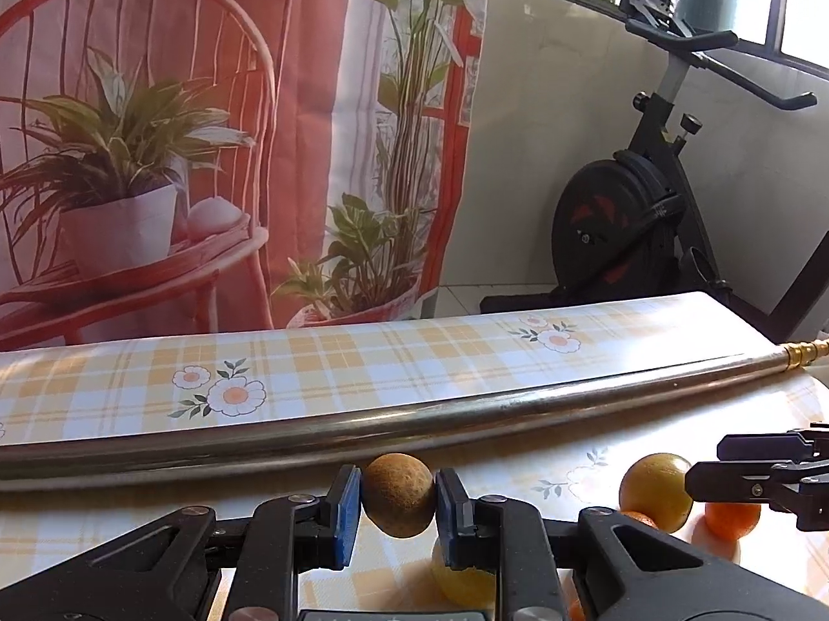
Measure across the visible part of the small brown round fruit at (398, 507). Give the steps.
Actual size: about 2.5 cm
Edge pixels: (398, 453), (398, 537)
Apparent size = 537 - 453 = 84 px
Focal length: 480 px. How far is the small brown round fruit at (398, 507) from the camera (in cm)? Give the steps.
Depth = focal length * actual size / apparent size = 480 * 2.5 / 84 = 14.3 cm
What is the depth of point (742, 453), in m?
0.21
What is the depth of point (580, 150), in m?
1.34
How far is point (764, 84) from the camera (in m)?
0.81
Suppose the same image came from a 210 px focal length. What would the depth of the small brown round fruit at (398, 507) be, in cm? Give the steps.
Depth = focal length * actual size / apparent size = 210 * 2.5 / 84 = 6.2 cm
